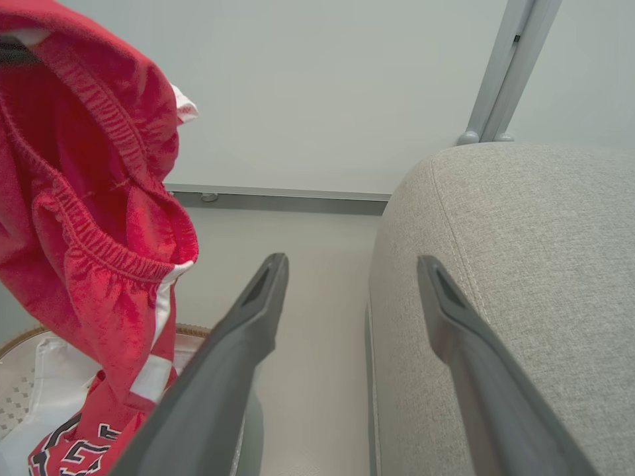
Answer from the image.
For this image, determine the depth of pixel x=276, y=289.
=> About 9.4 centimetres.
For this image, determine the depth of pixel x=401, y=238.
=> About 32.4 centimetres.
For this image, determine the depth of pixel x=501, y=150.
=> About 32.9 centimetres.
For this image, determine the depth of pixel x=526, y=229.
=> About 23.8 centimetres.
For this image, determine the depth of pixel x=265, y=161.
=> About 67.4 centimetres.
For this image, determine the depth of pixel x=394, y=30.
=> About 49.9 centimetres.
